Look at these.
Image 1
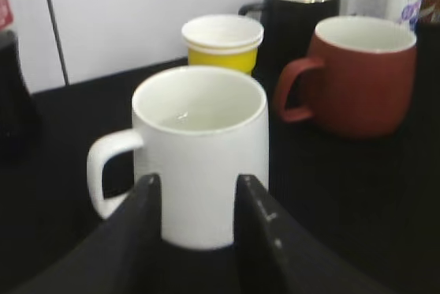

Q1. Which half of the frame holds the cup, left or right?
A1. Right.

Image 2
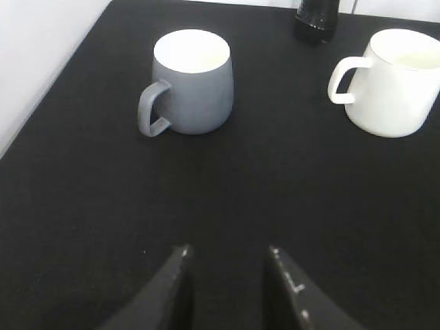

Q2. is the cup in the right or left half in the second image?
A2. Right.

